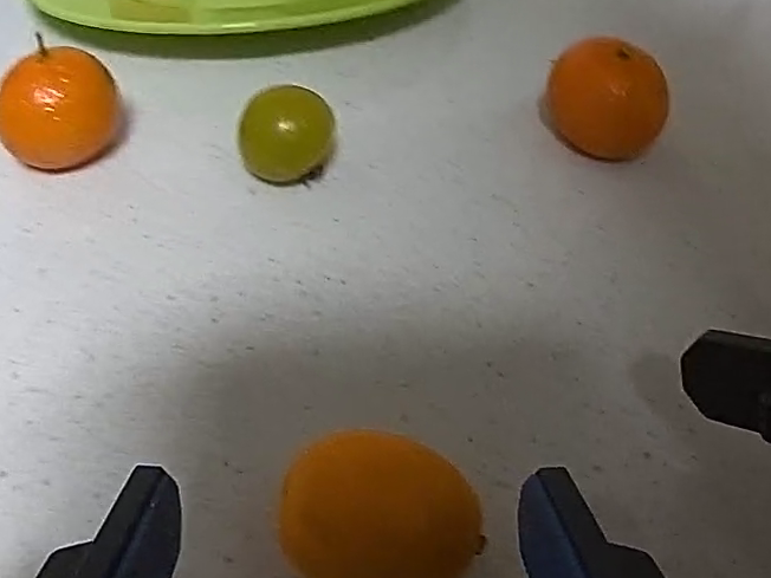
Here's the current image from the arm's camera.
Width of the small greenish fruit near column 287, row 130 greater than 17 millimetres? (yes/no) -> Yes.
What's the depth to the small orange near column 609, row 98 (mm)? No need to be exact. Don't use digits. -> Two hundred twelve millimetres.
Depth to the oval orange fruit near column 58, row 98, please. (in mm) No need to be exact. Don't use digits. -> Two hundred millimetres.
